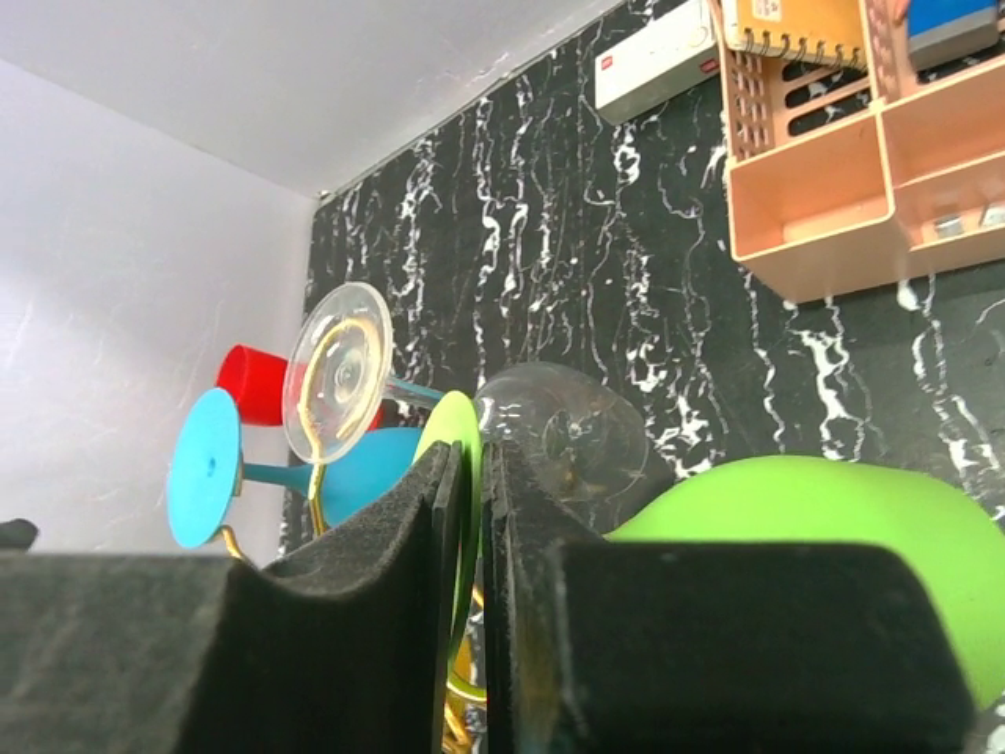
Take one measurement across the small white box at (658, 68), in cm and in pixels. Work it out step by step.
Physical size ≈ 6.3 cm
Edge pixels: (638, 31), (673, 94)
Size in the image = √((673 - 638)² + (94 - 31)²) = 72 px
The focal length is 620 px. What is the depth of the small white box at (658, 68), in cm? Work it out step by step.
Depth = focal length × physical size / size in the image = 620 × 6.3 / 72 = 54.2 cm
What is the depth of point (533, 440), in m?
0.284
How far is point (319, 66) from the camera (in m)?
0.726
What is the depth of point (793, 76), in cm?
44.7
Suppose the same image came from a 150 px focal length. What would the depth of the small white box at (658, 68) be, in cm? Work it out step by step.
Depth = focal length × physical size / size in the image = 150 × 6.3 / 72 = 13.1 cm
